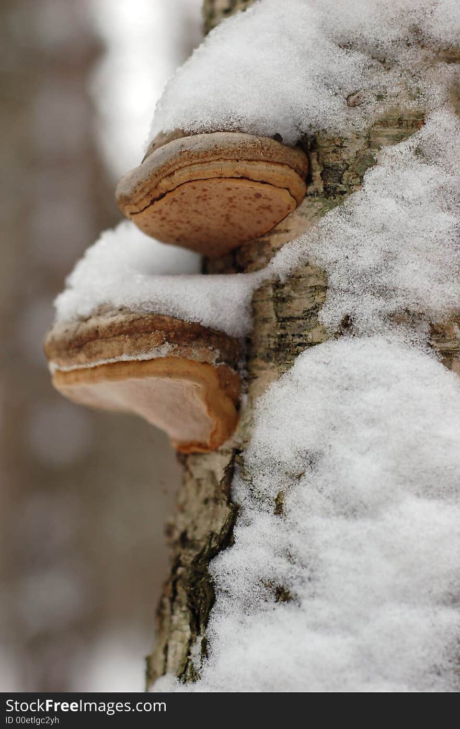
distance from camera to the brown fungus cap at 157,380? Report lengths in mm. I'd say 334 mm.
